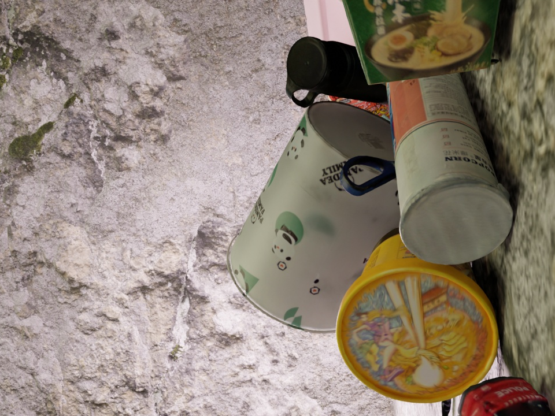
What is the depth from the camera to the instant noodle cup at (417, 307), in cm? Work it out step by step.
Opposite edges: (346, 292), (490, 368)
Actual span across the line of sight ≈ 13.5 cm
Apparent span = √((490 − 346)² + (368 − 292)²) = 163 px
Focal length ≈ 530 px
Depth = focal length × actual span ÷ apparent span = 530 × 13.5 ÷ 163 = 43.9 cm
